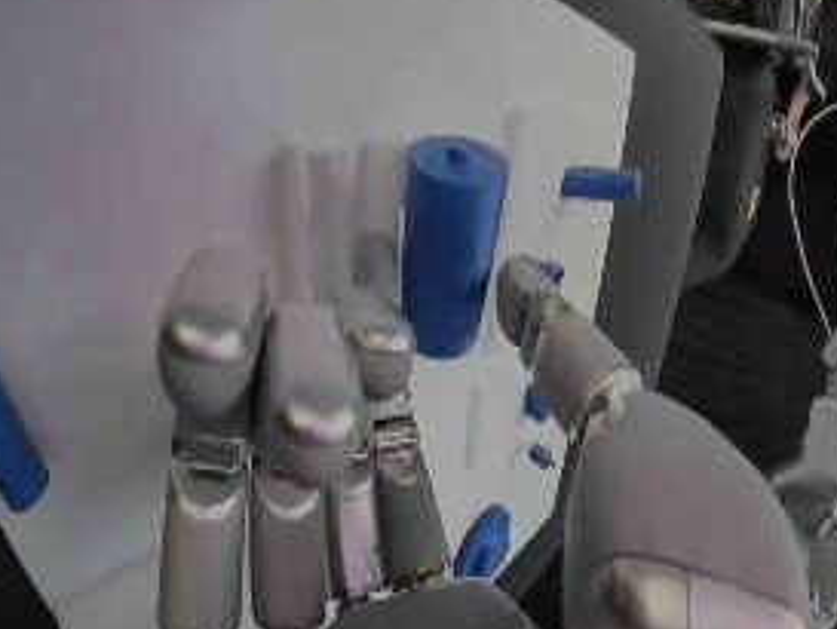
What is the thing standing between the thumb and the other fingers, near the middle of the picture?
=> It is a blue cylinder.
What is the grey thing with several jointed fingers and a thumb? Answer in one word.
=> Hand
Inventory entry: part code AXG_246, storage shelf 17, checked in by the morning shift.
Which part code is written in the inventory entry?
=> The part code is AXG_246.
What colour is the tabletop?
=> The tabletop is white.
Hey, how wide's the cylinder located at (x=455, y=240) (centimeters)?
=> 3.3 cm
